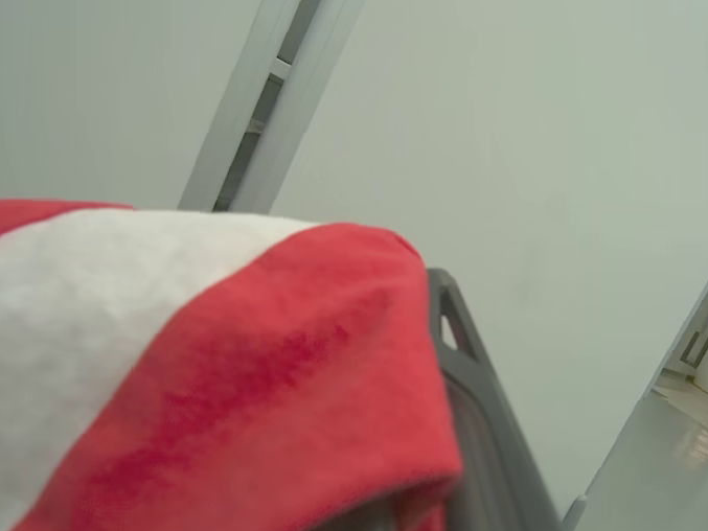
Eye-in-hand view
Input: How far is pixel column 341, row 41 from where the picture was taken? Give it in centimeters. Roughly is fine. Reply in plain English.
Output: Along the camera's viewing axis, pixel column 341, row 41 is 52 centimeters out.
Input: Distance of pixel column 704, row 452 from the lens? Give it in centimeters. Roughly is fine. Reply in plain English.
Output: Along the camera's viewing axis, pixel column 704, row 452 is 279 centimeters out.
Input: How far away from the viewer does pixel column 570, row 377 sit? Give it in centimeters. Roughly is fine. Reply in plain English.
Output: From the viewpoint of this photo, pixel column 570, row 377 is 93 centimeters away.
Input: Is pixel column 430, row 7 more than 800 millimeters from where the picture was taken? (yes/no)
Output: No
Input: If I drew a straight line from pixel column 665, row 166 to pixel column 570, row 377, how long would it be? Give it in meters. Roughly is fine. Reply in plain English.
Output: The segment joining pixel column 665, row 166 and pixel column 570, row 377 has a length of 0.42 meters.
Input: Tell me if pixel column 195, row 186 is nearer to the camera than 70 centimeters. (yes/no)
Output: Yes
